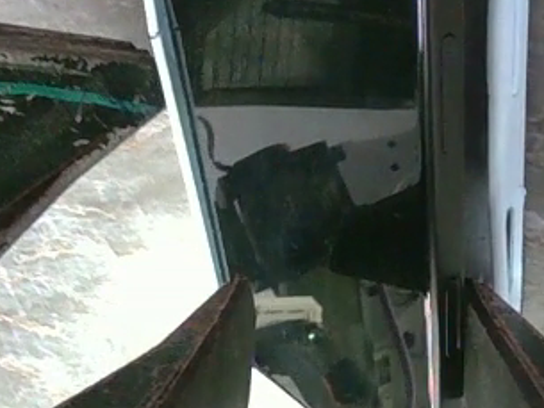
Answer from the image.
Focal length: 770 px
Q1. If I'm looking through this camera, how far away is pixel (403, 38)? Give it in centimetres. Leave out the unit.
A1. 12.4

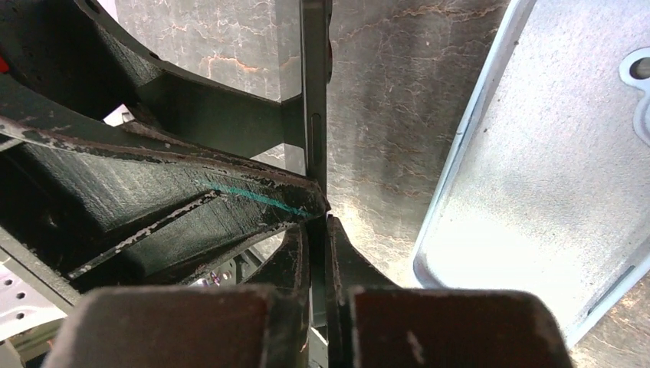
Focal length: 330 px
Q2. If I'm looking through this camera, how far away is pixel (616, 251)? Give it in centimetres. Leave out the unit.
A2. 12.1

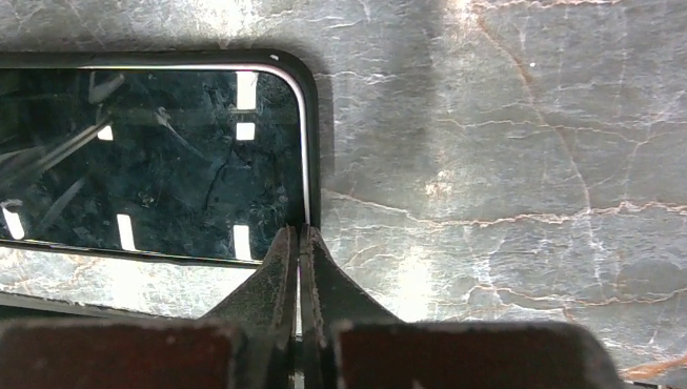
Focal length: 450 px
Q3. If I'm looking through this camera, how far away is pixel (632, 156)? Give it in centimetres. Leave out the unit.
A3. 14.0

